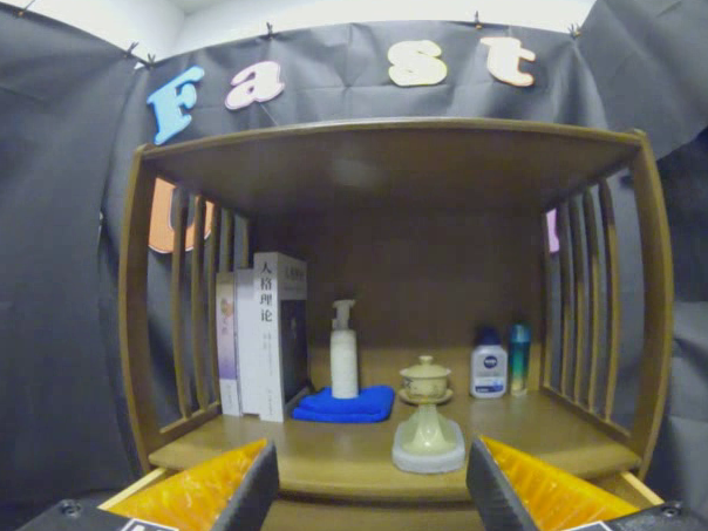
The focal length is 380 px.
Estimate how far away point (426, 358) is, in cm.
63.5
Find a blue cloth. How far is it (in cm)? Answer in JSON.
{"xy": [368, 407], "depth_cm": 53.3}
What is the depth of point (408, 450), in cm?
36.7
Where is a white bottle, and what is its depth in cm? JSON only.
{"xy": [342, 337], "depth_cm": 64.1}
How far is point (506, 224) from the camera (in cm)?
66.4
